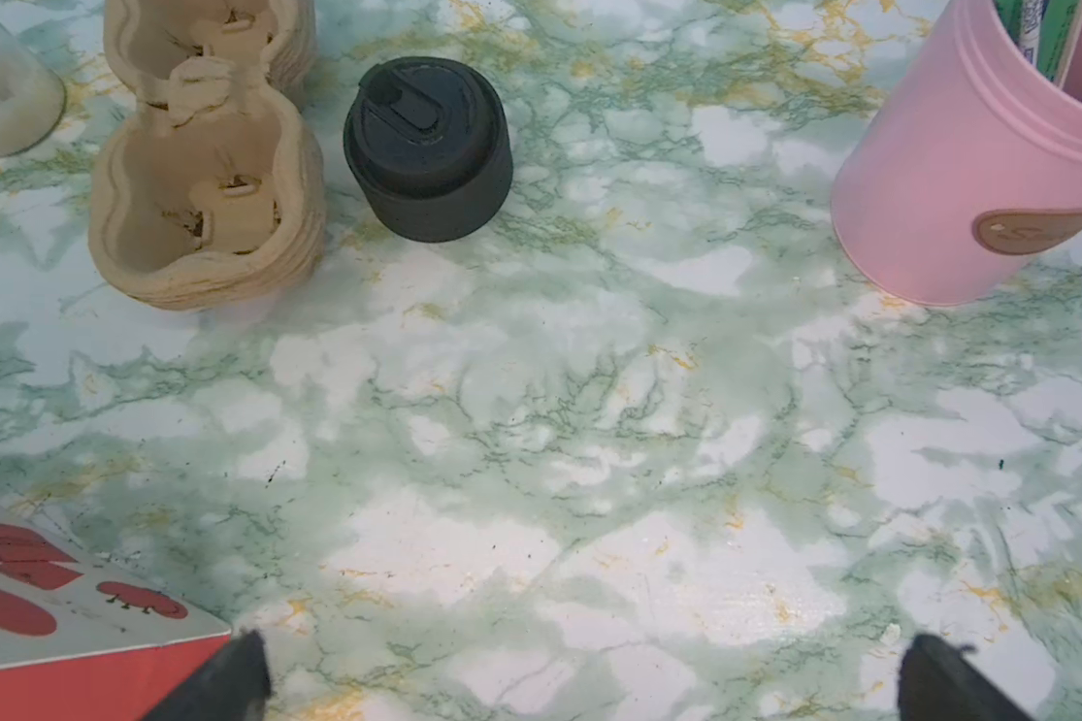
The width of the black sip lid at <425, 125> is 3.4 inches.
